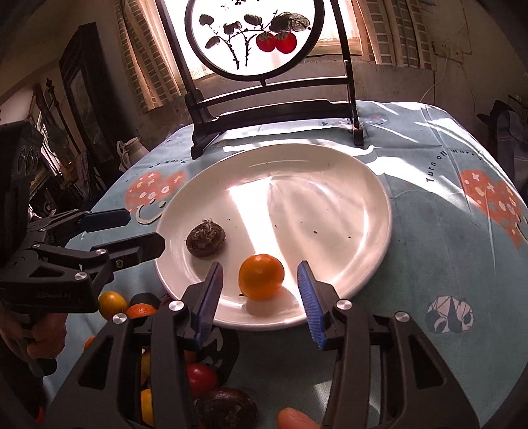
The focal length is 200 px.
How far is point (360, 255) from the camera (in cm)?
15.8
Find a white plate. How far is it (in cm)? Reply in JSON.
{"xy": [313, 205], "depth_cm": 22.4}
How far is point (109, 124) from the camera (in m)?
1.075
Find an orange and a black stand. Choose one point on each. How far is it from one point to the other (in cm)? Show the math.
Orange: pixel (260, 276), depth ≈ 14.0 cm
Black stand: pixel (274, 108), depth ≈ 38.0 cm
Offset across the image ≈ 26.6 cm
Depth offset = 38.0 - 14.0 = 24.0 cm
Straight-line distance = √(offset across the image² + depth offset²) = √(26.6² + 24.0²) = 35.8 cm
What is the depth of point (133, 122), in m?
1.235
